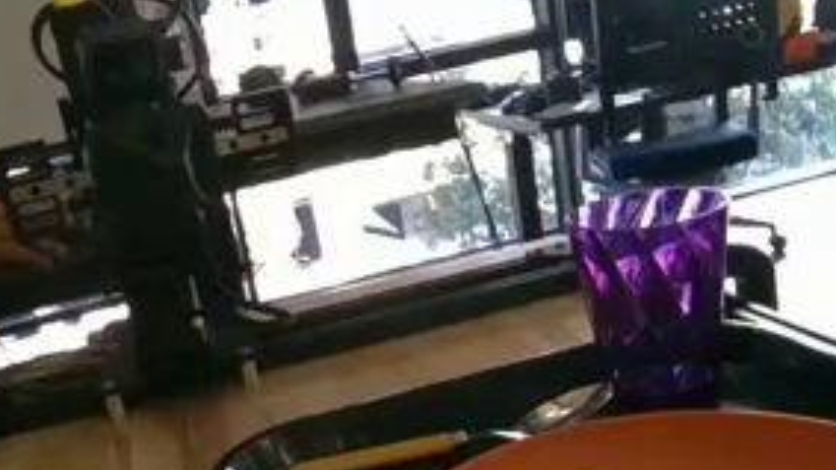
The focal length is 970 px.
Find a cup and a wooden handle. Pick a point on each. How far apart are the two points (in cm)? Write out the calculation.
Cup: pixel (648, 235), depth ≈ 55.6 cm
Wooden handle: pixel (418, 447), depth ≈ 56.5 cm
Offset in the image plane ≈ 18.1 cm
Depth offset = 56.5 − 55.6 = 0.9 cm
Distance = √(offset in the image plane² + depth offset²) = √(18.1² + 0.9²) = 18.1 cm
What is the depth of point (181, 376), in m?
0.768
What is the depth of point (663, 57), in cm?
238.1
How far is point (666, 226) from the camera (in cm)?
55.3
